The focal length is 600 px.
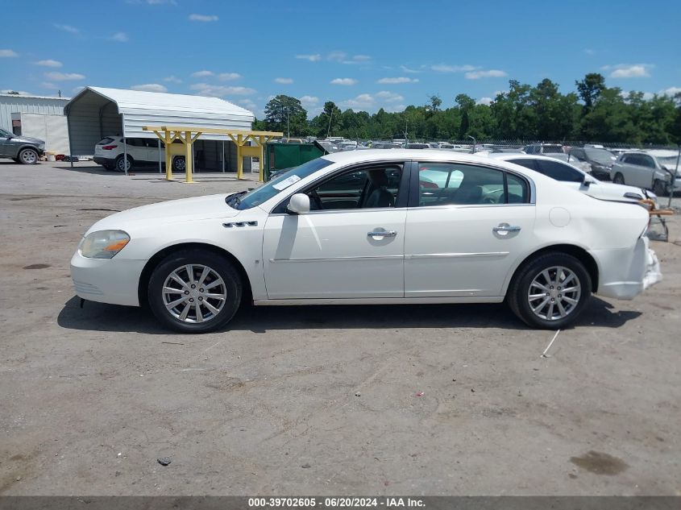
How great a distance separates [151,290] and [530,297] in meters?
3.39

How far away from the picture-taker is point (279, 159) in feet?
73.7

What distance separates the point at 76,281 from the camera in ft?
17.4

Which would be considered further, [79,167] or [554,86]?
[554,86]

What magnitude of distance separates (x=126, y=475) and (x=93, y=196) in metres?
15.5

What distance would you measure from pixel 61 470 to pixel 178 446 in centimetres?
62

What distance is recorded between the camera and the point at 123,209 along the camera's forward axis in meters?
14.2

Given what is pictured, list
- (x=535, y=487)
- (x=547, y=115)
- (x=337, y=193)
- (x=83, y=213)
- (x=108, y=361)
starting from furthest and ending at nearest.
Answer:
(x=547, y=115)
(x=83, y=213)
(x=337, y=193)
(x=108, y=361)
(x=535, y=487)

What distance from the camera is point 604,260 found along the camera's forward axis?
5457 millimetres

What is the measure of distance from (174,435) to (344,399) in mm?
1158

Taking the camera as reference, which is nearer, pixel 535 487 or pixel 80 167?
pixel 535 487

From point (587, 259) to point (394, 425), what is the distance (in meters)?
2.84

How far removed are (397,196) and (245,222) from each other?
139 cm

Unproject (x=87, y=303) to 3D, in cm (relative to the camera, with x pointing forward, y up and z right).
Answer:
(614, -50, -261)

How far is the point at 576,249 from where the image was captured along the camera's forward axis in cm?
549

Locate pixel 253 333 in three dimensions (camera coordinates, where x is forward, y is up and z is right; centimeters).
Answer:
(533, -71, -78)

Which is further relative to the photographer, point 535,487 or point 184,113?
point 184,113

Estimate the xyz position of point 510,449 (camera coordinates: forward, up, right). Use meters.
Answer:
(3.53, -1.15, 1.01)

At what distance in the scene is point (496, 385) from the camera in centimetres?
437

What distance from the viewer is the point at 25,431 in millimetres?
3598

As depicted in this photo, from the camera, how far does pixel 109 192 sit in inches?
740

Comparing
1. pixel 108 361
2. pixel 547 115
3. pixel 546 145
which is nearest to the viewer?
pixel 108 361

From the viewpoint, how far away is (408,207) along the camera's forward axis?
536 centimetres
